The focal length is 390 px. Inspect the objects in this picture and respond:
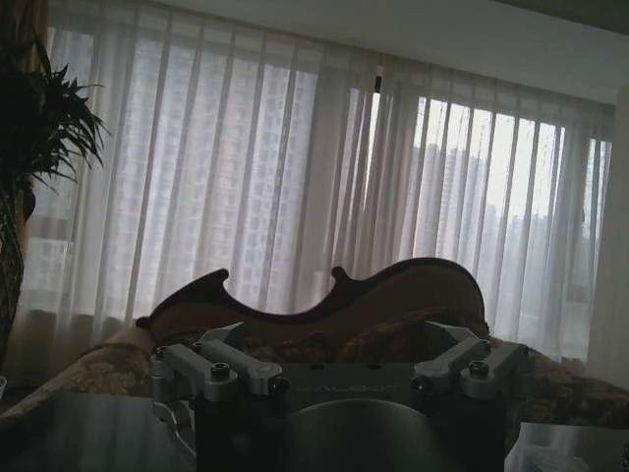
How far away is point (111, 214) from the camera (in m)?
2.26

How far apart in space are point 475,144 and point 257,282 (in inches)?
69.24

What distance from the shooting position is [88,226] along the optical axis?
2.25m

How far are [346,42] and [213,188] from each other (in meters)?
1.19

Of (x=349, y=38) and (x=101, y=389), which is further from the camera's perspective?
(x=349, y=38)

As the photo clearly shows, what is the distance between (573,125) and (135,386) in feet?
10.50

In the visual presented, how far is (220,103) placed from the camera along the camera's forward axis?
2.35 metres

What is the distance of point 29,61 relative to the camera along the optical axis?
2012 mm

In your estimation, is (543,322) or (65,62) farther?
(543,322)

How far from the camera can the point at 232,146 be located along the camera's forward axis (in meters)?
2.37

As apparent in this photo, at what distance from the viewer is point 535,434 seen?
65.7 centimetres

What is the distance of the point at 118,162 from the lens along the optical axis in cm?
226.5

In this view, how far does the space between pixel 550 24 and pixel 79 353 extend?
3026 millimetres

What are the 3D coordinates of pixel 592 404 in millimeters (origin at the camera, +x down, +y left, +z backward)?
(510, -866, -1197)

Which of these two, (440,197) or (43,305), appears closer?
(43,305)

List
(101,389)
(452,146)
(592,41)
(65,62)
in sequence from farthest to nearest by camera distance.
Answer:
(452,146) > (65,62) > (592,41) > (101,389)

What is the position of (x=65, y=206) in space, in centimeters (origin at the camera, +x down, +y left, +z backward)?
(-19.9, 144.7, -222.8)

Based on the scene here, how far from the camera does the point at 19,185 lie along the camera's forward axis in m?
1.57

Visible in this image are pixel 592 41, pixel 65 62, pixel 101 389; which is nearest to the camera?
pixel 101 389

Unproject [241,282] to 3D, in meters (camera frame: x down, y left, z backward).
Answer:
(0.256, 0.455, -2.389)

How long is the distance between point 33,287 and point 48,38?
1416mm

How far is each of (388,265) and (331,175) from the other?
69.0 centimetres

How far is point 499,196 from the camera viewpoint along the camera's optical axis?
106.54 inches
